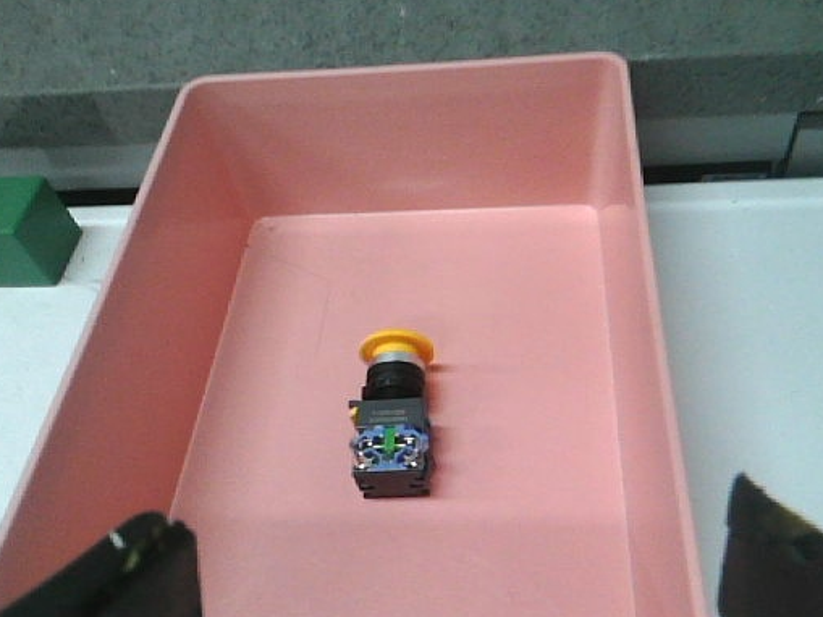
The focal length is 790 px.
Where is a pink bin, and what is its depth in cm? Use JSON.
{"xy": [460, 202], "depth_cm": 48.8}
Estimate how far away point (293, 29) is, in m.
0.477
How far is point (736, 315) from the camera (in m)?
0.431
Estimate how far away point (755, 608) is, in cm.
10.3
